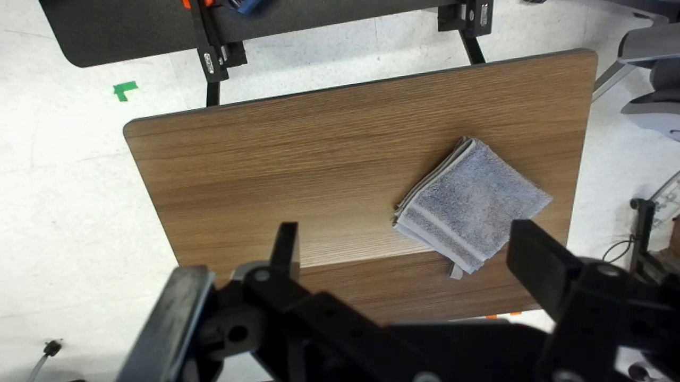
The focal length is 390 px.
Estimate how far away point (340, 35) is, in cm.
121.5
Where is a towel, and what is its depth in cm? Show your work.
Pixel: (473, 202)
Edge pixels: (429, 247), (510, 166)
Size in the image = √((510 - 429)² + (247 - 166)²) = 115 px
True size ≈ 17.2 cm
Depth = focal length · true size / size in the image = 390 · 17.2 / 115 = 58.3 cm
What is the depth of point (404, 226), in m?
0.608
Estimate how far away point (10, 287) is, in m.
1.593
